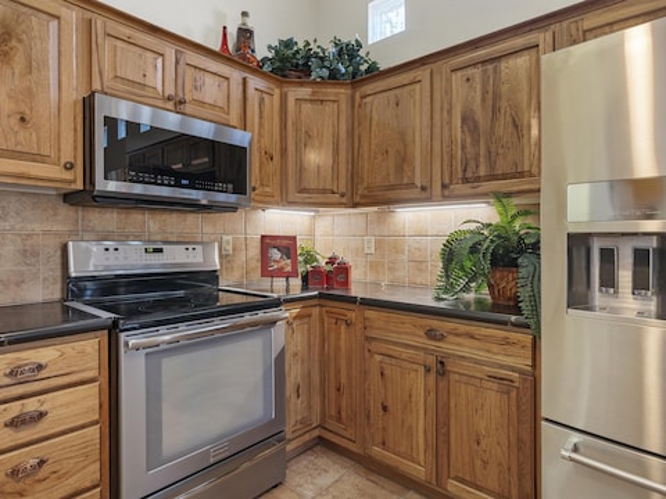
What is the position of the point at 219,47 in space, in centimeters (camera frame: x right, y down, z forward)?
(-70, -124, 259)

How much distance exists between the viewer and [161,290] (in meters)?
2.21

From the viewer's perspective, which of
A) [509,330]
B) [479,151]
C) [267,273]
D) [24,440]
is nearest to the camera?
[24,440]

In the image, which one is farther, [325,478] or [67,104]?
[325,478]

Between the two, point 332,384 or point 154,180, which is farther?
point 332,384

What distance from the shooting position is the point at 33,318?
152 centimetres

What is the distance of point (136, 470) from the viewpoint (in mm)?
1541

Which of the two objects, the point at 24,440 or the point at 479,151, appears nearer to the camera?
the point at 24,440

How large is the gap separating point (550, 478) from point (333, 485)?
1.04 meters

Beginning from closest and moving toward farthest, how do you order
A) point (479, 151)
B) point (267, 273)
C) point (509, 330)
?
point (509, 330) < point (479, 151) < point (267, 273)

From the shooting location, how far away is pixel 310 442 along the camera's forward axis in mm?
2353

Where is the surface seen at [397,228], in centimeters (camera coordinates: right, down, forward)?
(41, -14, 267)

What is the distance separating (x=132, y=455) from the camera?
5.02 ft

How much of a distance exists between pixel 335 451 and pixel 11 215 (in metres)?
1.96

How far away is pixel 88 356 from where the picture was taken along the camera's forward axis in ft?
4.80

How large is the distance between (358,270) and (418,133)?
1.04m

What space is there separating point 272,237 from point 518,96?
4.80 ft

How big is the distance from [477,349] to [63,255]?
1.88m

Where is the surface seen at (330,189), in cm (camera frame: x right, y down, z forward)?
(-1, -36, 252)

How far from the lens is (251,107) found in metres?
2.33

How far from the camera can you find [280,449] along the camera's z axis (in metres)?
2.06

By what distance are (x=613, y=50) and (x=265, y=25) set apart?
7.61ft

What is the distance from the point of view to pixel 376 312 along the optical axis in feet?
6.79
